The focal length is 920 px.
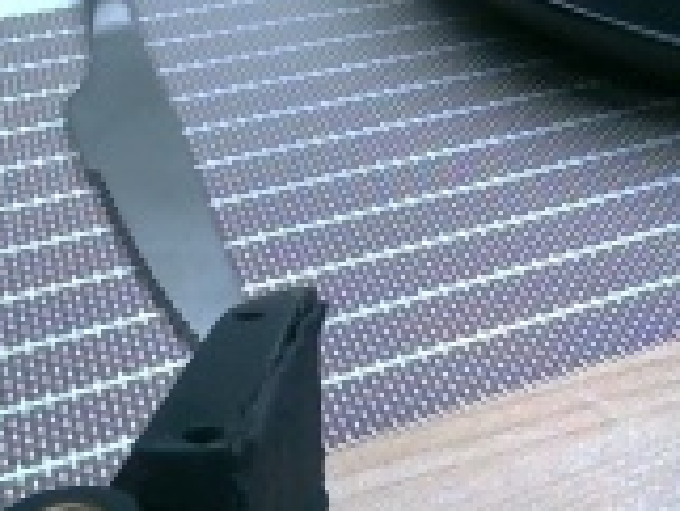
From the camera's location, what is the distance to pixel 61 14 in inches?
9.38

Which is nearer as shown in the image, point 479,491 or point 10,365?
point 479,491

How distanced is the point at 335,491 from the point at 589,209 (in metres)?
0.082

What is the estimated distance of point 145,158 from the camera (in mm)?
193

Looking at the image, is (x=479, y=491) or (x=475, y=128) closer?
(x=479, y=491)

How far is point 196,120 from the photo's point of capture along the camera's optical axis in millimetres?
204

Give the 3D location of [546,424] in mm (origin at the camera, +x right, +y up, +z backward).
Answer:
(33, -27, -143)

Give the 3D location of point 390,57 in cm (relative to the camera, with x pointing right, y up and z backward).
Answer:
(1.3, 4.7, -22.3)

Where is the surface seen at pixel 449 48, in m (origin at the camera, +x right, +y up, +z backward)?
(0.027, 0.050, -0.226)

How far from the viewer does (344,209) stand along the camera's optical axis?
0.182m

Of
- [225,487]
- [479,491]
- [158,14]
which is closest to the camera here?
[225,487]

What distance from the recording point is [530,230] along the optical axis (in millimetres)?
176

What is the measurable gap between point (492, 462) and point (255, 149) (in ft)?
0.292

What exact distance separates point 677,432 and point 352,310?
0.059 meters

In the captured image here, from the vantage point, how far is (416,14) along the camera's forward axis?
0.780 ft

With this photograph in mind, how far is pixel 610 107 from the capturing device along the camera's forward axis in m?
0.207

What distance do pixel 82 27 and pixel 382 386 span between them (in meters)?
0.133

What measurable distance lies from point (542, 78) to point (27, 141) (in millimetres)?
115

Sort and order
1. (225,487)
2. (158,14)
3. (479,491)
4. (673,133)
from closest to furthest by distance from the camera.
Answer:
(225,487) → (479,491) → (673,133) → (158,14)

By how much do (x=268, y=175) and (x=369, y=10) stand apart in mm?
72

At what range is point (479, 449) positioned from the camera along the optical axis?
5.49 inches

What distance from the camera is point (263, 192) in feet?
0.611
